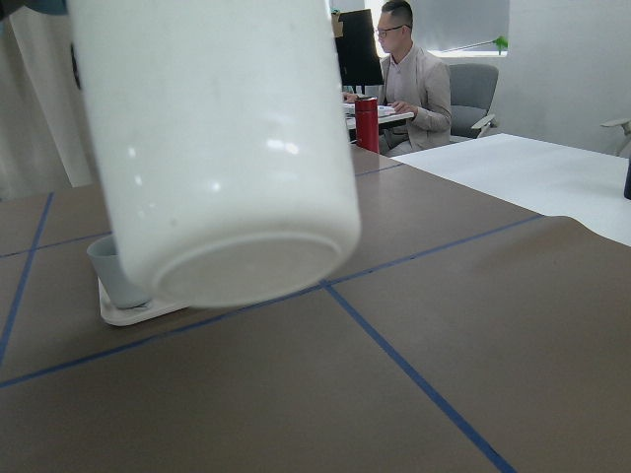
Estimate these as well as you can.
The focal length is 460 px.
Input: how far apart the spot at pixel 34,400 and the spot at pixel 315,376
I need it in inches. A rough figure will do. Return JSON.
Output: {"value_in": 11}
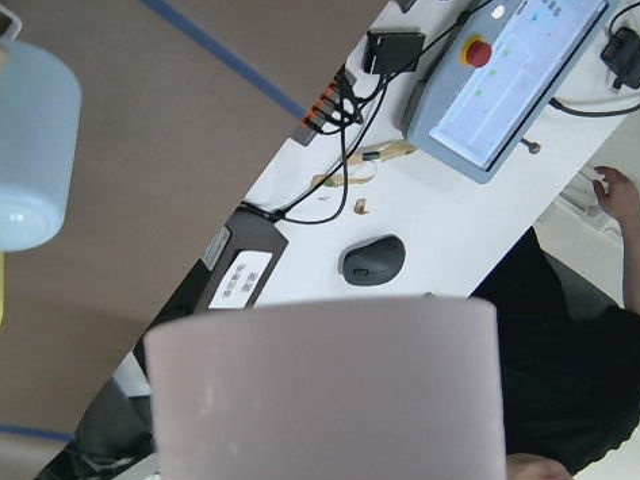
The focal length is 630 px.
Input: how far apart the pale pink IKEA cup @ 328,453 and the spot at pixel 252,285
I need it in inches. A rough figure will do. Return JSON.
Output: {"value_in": 25}
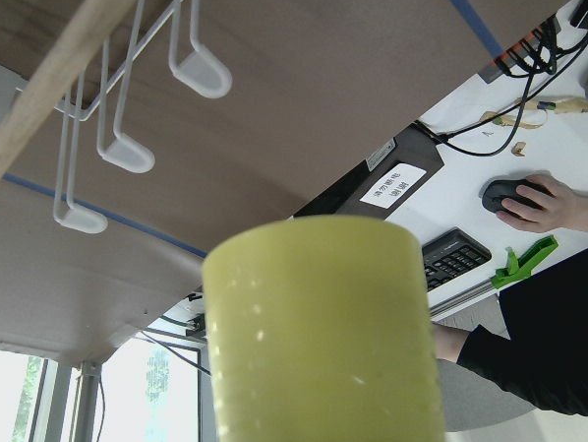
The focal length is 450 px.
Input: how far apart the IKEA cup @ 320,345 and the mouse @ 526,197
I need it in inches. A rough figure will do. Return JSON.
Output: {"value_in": 28}
